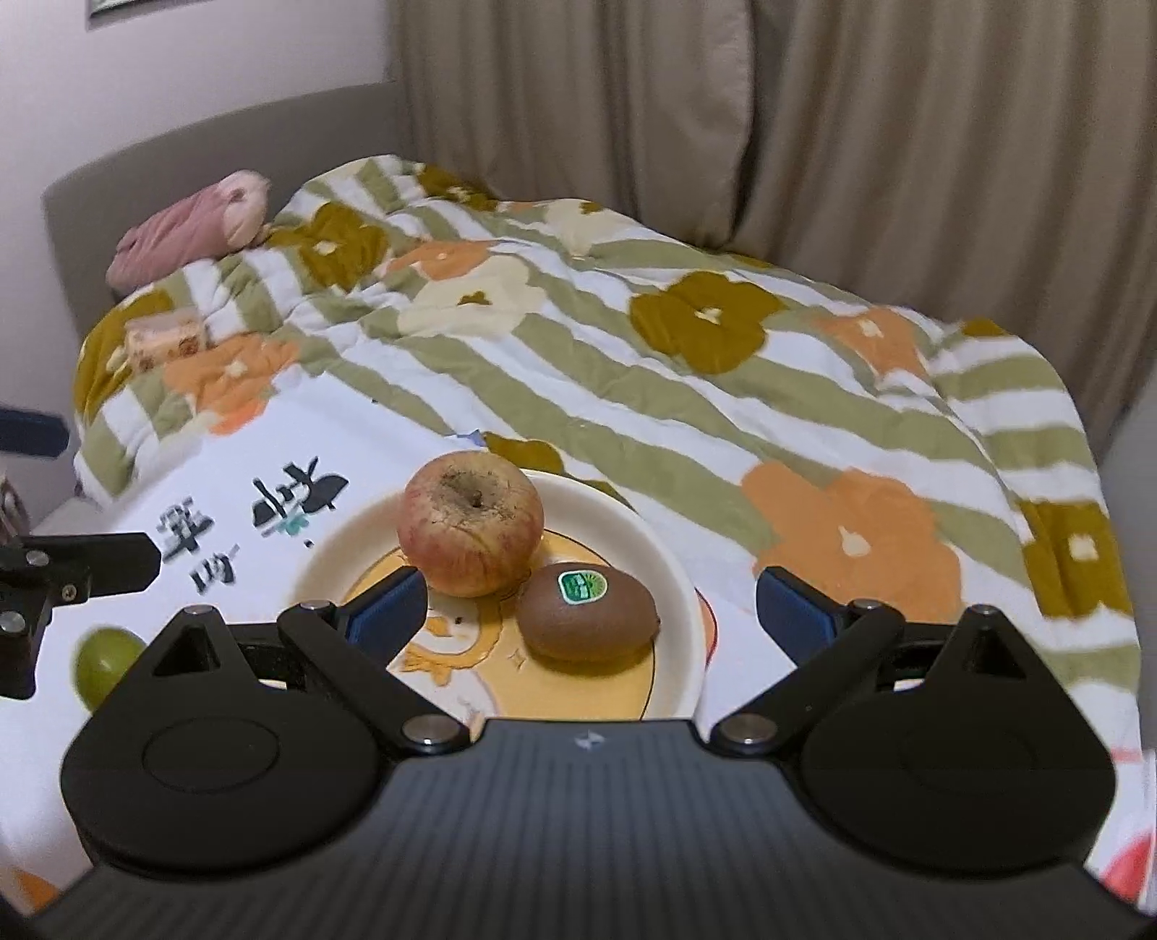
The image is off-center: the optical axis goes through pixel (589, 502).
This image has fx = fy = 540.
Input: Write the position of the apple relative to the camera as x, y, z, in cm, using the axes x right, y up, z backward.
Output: (-5.0, -3.7, -23.1)
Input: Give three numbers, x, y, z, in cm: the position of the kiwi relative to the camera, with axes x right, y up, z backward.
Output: (0.2, -7.3, -22.5)
